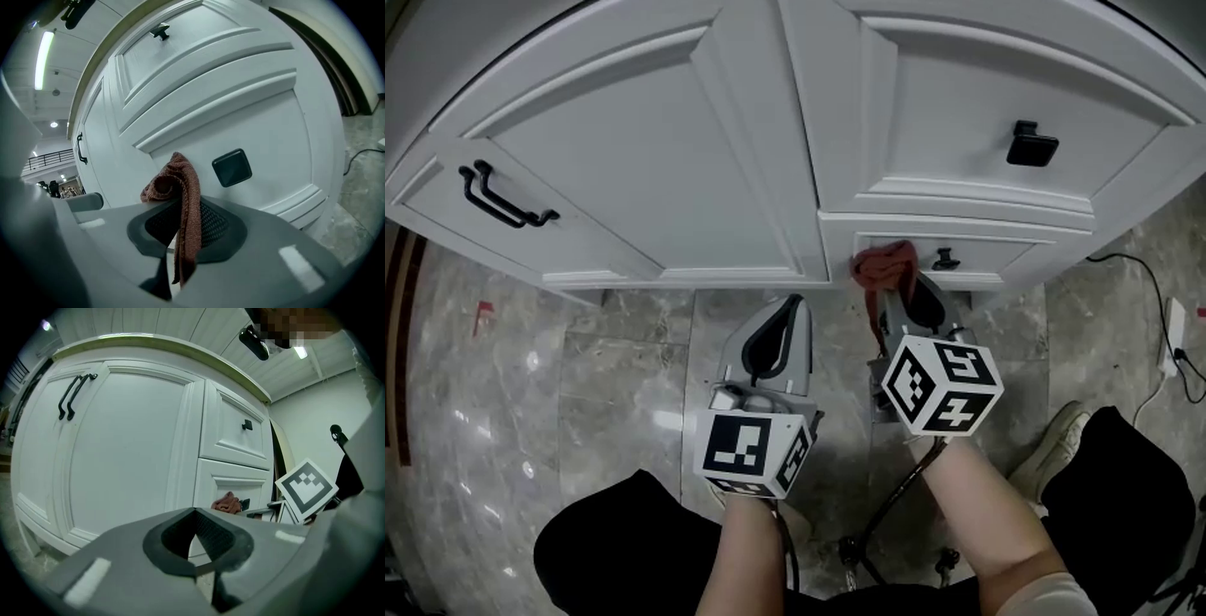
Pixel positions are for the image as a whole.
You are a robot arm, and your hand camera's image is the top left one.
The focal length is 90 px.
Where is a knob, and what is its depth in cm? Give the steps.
Position in the image: (232, 167)
Opposite edges: (216, 176), (248, 161)
Apparent span = √((248 − 216)² + (176 − 161)²) = 35 px
Actual span ≈ 3.2 cm
Distance = focal length × actual span ÷ apparent span = 90 × 3.2 ÷ 35 = 8.2 cm
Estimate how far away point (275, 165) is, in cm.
7.9
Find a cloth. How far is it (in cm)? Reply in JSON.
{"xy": [192, 207], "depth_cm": 8.3}
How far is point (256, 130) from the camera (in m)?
0.080
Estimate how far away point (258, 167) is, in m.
0.085
